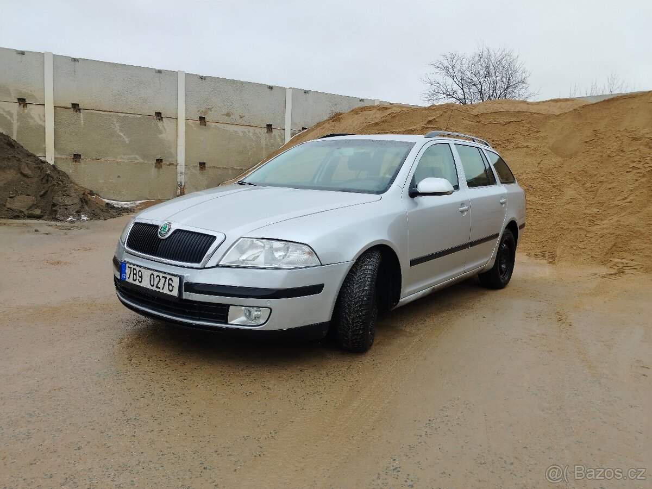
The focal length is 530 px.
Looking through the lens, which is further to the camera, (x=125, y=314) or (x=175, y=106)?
(x=175, y=106)

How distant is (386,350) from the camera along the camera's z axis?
381 centimetres

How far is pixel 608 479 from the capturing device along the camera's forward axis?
231cm

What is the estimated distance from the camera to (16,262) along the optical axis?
6402 mm

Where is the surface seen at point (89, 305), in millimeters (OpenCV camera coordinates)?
(-2086, 534, 4629)

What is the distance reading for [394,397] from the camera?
3029 mm

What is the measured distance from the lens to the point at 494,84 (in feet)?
102

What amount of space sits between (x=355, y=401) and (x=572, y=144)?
10368mm

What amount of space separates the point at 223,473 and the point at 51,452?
776 mm

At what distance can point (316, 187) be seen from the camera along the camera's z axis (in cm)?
414

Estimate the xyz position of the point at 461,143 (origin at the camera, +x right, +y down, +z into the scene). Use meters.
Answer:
(1.37, -1.02, 5.30)

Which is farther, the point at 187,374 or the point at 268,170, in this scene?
the point at 268,170

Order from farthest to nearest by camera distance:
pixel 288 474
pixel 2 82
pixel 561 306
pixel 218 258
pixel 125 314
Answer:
pixel 2 82 → pixel 561 306 → pixel 125 314 → pixel 218 258 → pixel 288 474

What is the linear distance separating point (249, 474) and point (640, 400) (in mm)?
2356

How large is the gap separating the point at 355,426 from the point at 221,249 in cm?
126

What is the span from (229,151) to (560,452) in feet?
49.2

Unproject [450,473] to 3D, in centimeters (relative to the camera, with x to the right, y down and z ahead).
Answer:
(55, 101, 230)

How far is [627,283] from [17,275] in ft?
23.9

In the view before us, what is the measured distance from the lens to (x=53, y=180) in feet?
39.2

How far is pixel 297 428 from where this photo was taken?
2.64 meters

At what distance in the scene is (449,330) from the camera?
14.3 feet

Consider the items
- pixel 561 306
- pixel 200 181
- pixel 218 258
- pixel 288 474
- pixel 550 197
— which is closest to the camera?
pixel 288 474

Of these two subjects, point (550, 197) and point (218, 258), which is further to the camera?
point (550, 197)
